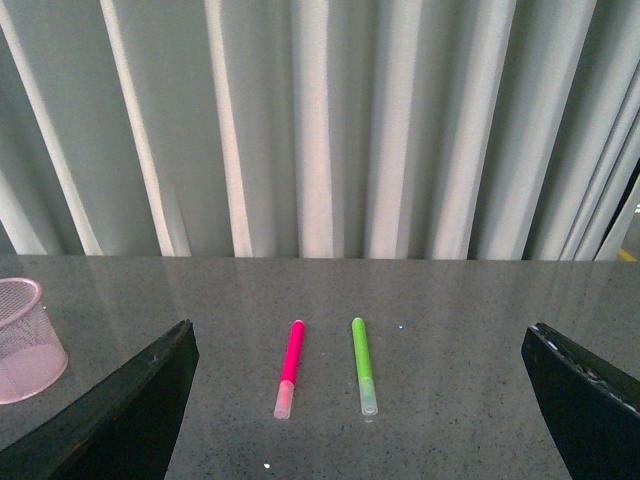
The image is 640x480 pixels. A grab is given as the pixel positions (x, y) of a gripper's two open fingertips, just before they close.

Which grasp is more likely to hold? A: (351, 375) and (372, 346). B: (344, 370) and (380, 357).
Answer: B

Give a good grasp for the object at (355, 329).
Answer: [[346, 362], [380, 362]]

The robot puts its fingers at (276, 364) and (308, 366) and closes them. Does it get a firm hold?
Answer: Yes

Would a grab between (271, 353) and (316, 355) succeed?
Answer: Yes

